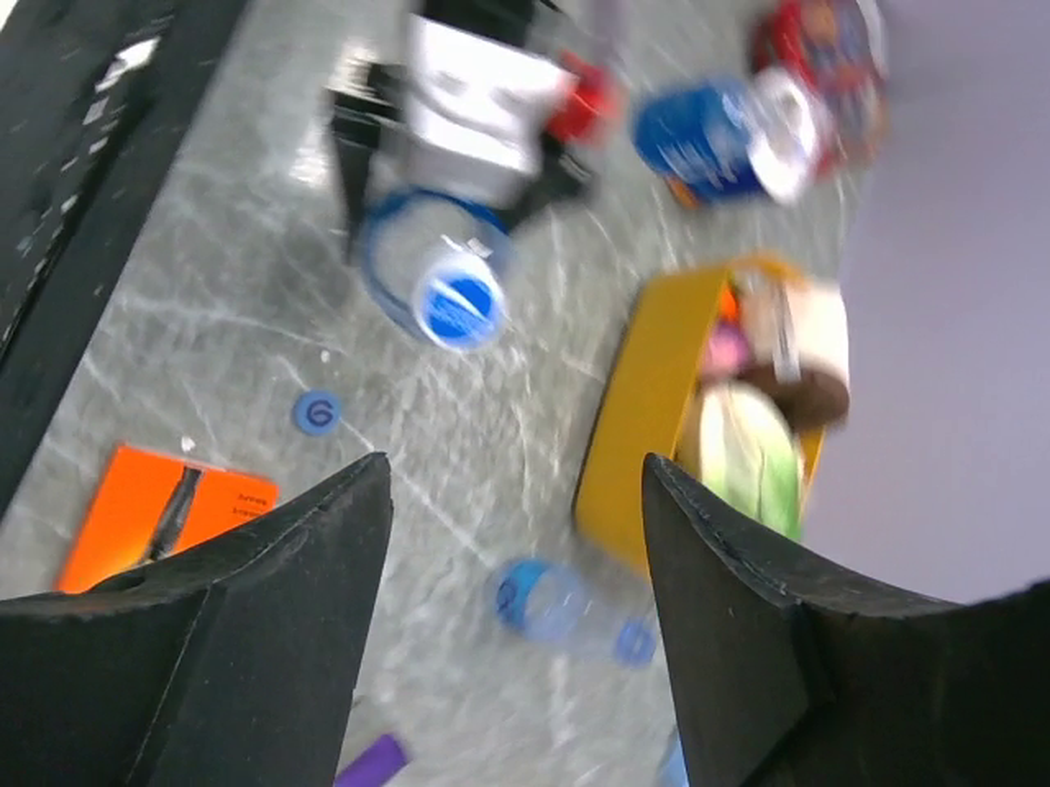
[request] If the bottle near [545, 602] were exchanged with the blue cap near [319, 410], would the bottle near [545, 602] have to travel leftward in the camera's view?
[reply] yes
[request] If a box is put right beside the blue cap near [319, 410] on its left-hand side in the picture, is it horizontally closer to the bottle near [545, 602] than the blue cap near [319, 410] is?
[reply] no
